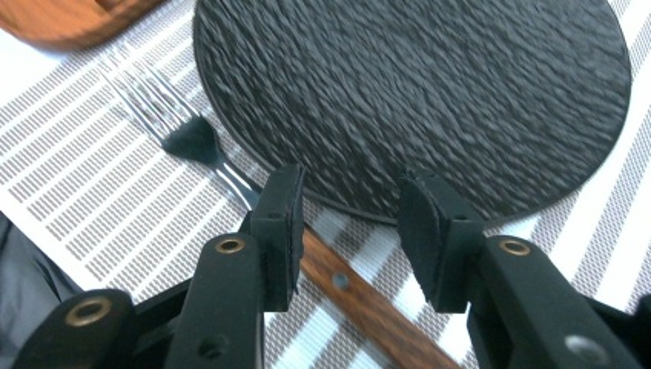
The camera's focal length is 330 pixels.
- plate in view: Y
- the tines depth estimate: 6.4 in
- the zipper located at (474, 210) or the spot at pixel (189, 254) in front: Not in the image
